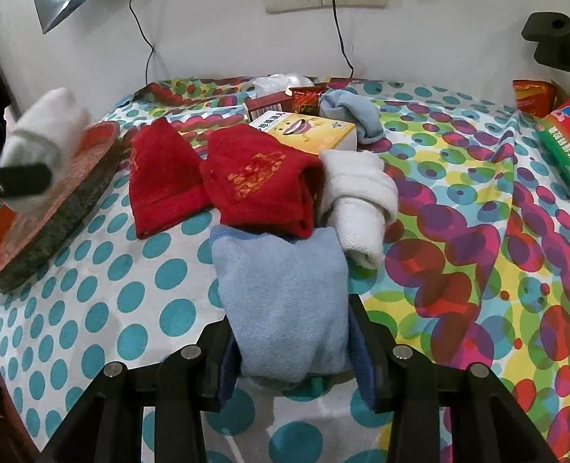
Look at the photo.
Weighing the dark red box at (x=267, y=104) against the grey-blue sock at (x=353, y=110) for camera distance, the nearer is the grey-blue sock.
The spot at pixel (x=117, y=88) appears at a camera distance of 490 millimeters.
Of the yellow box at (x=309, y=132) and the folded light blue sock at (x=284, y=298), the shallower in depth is the folded light blue sock.
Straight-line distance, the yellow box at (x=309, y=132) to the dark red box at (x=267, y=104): 88 millimeters.
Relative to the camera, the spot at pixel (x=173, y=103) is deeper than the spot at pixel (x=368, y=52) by 118 millimeters.
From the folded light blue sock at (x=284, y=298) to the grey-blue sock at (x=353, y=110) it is 164 millimeters.
